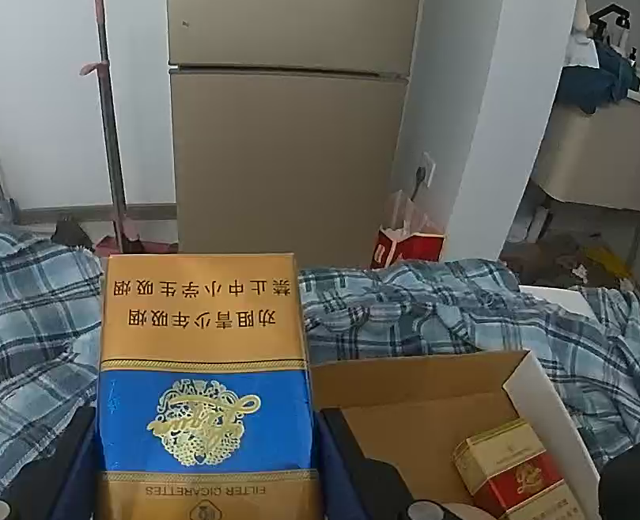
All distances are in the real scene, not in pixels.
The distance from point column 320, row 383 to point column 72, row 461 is 22 centimetres.
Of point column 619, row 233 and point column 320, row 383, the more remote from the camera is point column 619, row 233.
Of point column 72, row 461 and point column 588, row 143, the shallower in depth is point column 72, row 461.
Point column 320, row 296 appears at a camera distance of 37 centimetres.
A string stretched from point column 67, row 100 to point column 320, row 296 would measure 138 centimetres.
